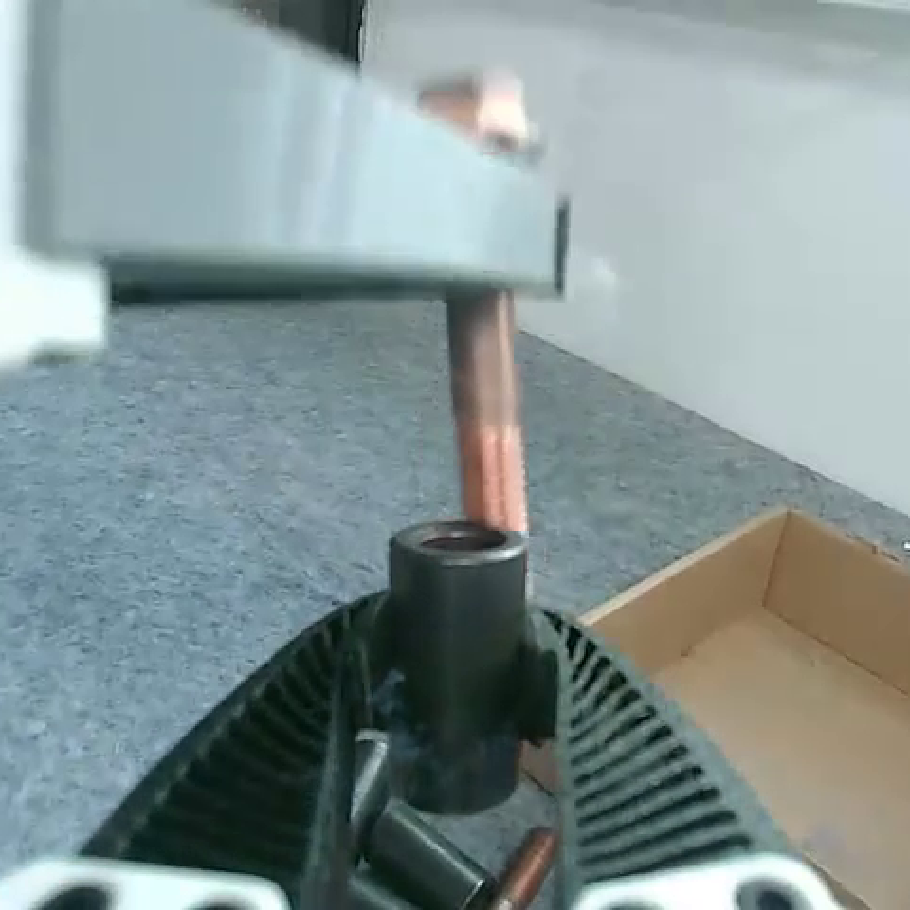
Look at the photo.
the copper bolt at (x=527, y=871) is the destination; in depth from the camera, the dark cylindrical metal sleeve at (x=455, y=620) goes farther
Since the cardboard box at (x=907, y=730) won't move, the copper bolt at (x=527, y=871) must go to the right in the image to meet it.
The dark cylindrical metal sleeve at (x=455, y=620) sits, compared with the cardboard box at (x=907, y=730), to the left in the photo.
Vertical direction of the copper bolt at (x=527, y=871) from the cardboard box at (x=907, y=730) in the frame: down
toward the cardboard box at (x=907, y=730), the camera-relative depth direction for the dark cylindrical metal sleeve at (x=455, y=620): farther
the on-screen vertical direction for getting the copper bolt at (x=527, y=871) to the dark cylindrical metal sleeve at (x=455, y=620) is up
